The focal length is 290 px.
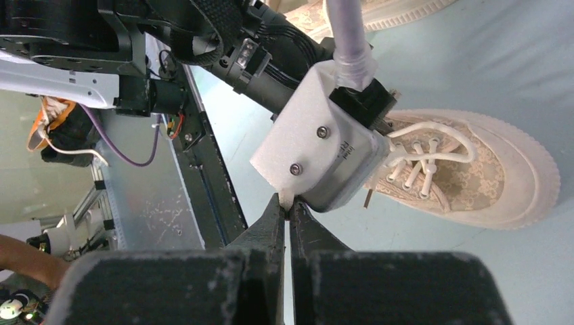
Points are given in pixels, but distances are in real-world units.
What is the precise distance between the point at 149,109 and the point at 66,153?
0.532 m

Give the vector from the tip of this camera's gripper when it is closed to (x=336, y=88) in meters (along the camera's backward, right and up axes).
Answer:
(0.035, 0.019, 0.047)

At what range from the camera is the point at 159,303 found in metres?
0.031

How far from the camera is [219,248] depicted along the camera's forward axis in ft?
1.703

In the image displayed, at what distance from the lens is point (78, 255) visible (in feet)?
3.103

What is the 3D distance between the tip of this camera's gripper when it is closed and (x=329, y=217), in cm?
24.3

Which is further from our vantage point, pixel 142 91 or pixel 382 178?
pixel 142 91

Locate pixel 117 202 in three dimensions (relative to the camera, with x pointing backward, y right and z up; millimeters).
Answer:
(-799, -475, -108)

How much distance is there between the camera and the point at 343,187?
0.119 metres

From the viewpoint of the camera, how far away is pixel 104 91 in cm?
43.0

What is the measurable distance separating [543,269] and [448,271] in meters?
0.304

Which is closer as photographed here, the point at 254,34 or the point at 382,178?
the point at 254,34

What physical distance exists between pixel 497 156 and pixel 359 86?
0.605 ft

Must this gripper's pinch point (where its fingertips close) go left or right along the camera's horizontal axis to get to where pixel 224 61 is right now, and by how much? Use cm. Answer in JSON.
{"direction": "left", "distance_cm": 4.0}

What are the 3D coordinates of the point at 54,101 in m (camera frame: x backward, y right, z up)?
(-0.818, -0.668, 0.173)

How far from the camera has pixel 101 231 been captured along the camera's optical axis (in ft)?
2.691

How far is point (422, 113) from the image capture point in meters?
0.264

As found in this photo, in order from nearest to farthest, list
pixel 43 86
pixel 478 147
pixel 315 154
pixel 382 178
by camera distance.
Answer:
1. pixel 315 154
2. pixel 478 147
3. pixel 382 178
4. pixel 43 86

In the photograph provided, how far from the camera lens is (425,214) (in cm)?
30.6

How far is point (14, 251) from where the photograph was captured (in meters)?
0.792

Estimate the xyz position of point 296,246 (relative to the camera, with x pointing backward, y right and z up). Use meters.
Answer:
(-0.085, 0.002, -0.024)

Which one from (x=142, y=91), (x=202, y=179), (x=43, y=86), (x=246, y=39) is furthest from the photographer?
(x=202, y=179)

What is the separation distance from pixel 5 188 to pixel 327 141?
245.9 centimetres

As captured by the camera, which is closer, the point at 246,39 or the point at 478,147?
the point at 246,39

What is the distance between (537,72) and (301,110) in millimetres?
246

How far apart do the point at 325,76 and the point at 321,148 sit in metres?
0.029

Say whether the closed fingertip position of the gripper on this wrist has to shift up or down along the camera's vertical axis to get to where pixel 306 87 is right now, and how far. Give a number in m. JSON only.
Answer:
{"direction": "up", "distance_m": 0.049}
